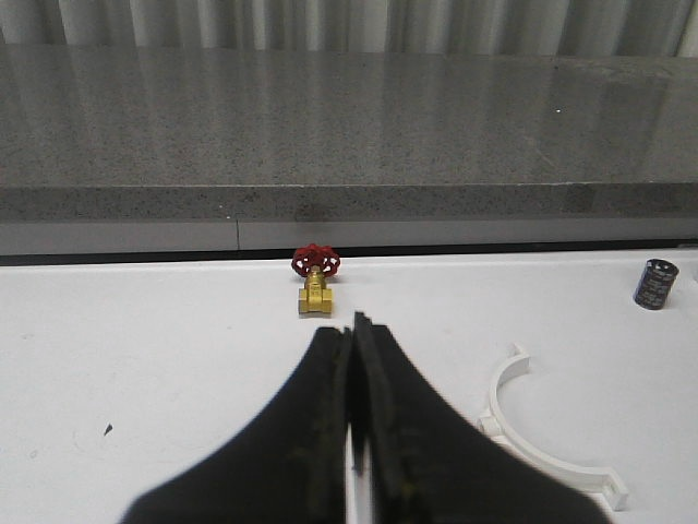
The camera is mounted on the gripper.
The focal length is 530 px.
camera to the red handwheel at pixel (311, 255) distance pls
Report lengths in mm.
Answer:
556 millimeters
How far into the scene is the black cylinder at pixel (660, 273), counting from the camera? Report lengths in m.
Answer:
0.531 meters
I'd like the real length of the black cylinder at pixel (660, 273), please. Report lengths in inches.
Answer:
2.0 inches
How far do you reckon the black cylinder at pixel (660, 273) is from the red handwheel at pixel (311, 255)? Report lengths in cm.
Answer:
34.7 centimeters
